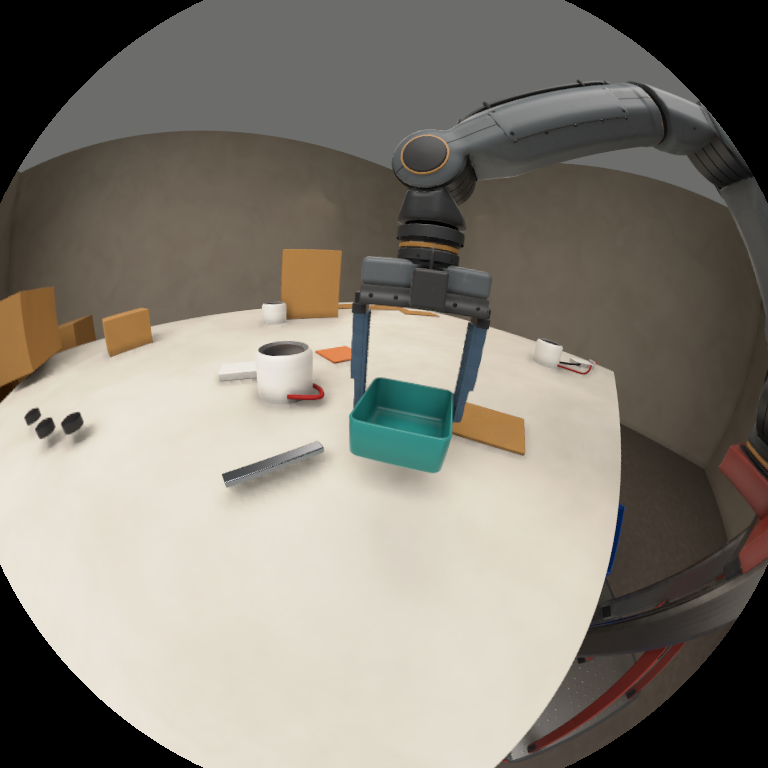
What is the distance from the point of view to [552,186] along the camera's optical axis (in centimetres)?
189.5

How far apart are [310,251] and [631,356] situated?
10.175 ft

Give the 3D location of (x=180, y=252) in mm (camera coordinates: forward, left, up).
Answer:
(1878, 2192, 1416)

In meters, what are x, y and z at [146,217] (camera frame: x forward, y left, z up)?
(1.414, 2.478, 1.737)

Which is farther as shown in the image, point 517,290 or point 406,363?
point 517,290

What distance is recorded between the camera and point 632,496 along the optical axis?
1.054m

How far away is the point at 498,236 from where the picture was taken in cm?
266.0

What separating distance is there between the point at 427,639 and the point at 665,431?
11.103 ft

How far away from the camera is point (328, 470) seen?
0.325 meters

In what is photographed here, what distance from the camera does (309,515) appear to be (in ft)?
0.831

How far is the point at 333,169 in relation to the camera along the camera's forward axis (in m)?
2.568

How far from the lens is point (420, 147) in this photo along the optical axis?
0.520 feet

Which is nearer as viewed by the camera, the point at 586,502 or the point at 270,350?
the point at 586,502

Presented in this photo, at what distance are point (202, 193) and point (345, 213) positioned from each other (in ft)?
6.394

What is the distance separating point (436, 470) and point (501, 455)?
192 mm

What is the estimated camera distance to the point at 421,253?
21.1cm

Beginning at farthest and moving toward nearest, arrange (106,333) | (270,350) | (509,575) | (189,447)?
(106,333)
(270,350)
(189,447)
(509,575)

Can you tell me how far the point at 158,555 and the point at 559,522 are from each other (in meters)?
0.478

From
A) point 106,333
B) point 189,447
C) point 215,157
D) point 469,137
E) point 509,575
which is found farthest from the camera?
point 215,157

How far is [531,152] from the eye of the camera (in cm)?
13.5

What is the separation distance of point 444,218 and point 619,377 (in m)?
3.078

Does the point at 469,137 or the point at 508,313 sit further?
the point at 508,313

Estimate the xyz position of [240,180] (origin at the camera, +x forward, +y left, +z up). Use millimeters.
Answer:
(1934, 1638, 2323)
